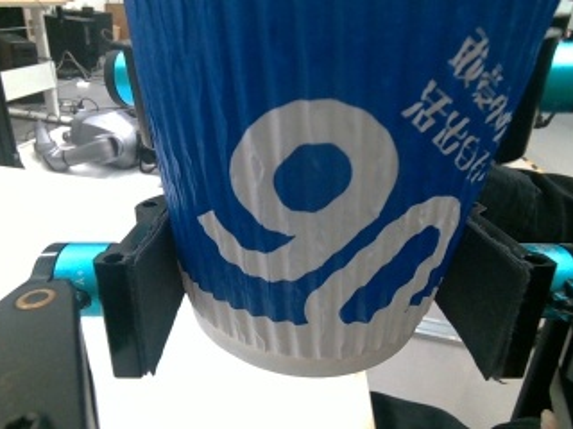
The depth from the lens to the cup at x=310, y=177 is 5.7 cm.
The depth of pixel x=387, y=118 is 5.2 cm.
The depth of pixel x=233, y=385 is 30.2 cm.
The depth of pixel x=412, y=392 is 111.9 cm.
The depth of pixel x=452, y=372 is 119.9 cm.
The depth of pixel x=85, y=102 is 276.8 cm.
